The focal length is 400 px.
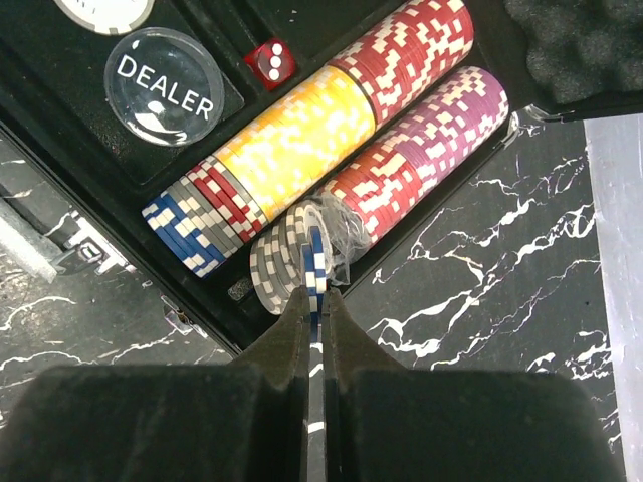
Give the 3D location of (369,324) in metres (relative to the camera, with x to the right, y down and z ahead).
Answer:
(0.031, 0.052, 0.256)

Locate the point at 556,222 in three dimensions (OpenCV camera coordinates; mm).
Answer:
(184, -18, 307)

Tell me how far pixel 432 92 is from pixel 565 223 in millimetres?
184

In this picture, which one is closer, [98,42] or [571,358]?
[98,42]

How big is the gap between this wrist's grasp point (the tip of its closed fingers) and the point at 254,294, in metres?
0.053

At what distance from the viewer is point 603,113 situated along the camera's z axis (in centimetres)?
19.1

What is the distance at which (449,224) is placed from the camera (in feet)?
0.872

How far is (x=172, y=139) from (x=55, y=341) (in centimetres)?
11.2

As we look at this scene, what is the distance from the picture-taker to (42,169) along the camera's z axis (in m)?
0.143

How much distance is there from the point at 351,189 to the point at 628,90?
0.445ft

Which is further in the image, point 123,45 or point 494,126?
point 494,126

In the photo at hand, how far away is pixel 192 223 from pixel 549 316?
30.2 centimetres

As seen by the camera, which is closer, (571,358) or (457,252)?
(457,252)

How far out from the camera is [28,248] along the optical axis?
0.537ft

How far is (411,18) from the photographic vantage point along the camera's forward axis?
0.591 ft

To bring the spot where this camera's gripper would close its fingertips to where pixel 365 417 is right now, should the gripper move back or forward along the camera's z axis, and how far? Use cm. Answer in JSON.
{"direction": "back", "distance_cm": 11.6}

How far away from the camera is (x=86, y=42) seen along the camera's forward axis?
16.3 centimetres

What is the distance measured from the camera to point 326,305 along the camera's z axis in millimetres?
120

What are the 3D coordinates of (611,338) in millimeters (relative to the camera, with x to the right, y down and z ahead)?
(271, 88, 365)

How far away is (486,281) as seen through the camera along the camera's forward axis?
0.290 metres

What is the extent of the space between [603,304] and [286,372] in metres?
0.384

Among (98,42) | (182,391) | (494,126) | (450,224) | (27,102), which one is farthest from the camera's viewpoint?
(450,224)

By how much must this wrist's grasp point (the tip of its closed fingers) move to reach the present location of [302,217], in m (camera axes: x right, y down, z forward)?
(-0.007, -0.032, 0.030)

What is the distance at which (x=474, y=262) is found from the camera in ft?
0.923

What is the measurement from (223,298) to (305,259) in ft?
0.213

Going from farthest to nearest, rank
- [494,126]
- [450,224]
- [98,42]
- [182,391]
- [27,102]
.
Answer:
[450,224]
[494,126]
[98,42]
[27,102]
[182,391]

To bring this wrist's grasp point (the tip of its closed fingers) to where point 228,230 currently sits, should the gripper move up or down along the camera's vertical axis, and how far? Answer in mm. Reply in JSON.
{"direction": "up", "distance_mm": 26}
